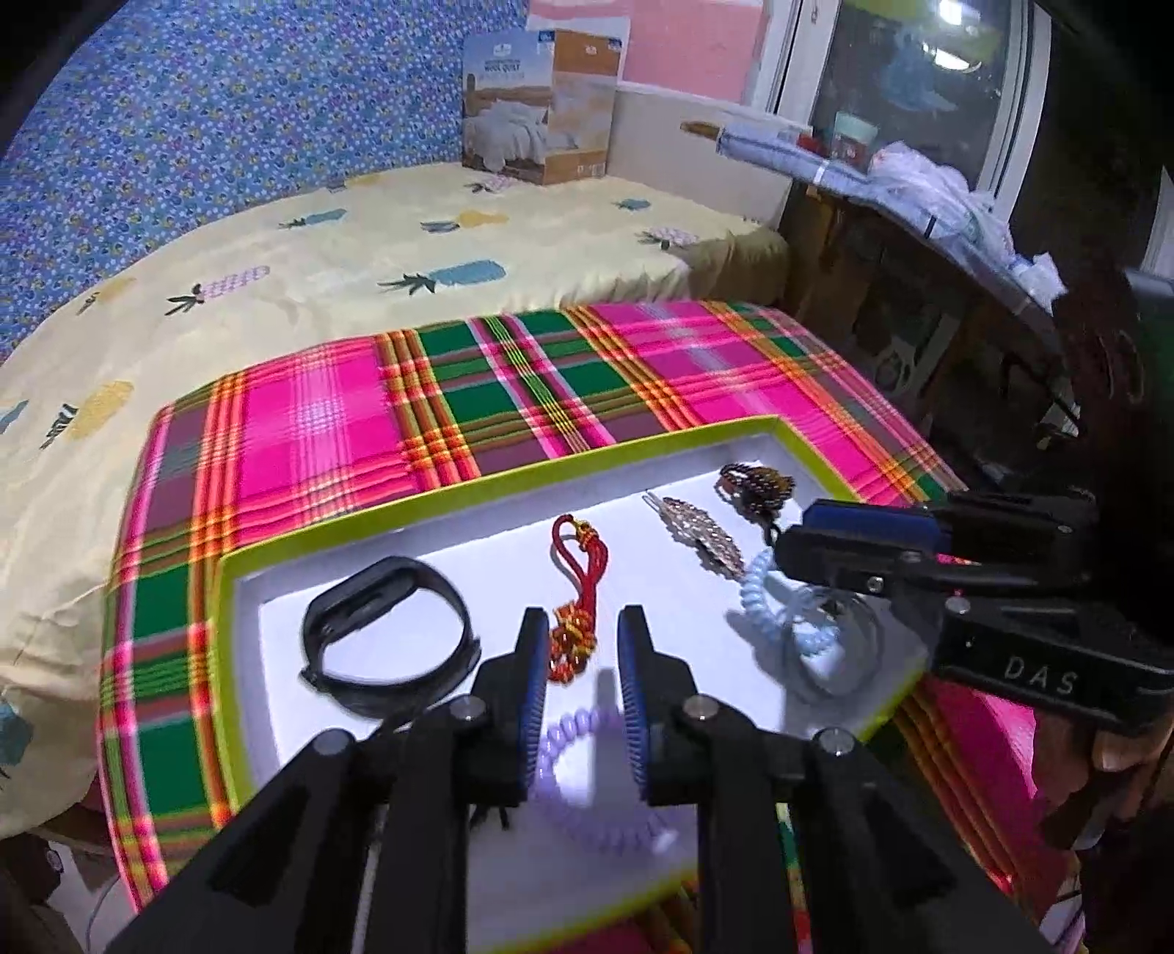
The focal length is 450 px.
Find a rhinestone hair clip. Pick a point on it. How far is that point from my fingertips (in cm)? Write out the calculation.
Where the fingertips would meet: pixel (580, 621), depth ~ 13.1 cm
Rhinestone hair clip: pixel (690, 525), depth ~ 20.7 cm
Ahead = object depth - fingertip depth = 20.7 - 13.1 = 7.6 cm
Right of the fingertips ~ 5.2 cm
Down from the fingertips ~ -2.5 cm
Straight-line distance = sqrt(ahead**2 + right**2 + down**2) = sqrt(7.6**2 + 5.2**2 + (-2.5)**2) = 9.5 cm
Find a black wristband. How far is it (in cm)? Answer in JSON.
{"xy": [389, 581], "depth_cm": 15.5}
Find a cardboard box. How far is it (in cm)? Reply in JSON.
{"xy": [527, 133], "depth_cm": 95.6}
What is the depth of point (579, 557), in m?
0.19
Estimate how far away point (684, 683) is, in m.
0.09
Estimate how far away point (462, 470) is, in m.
0.22
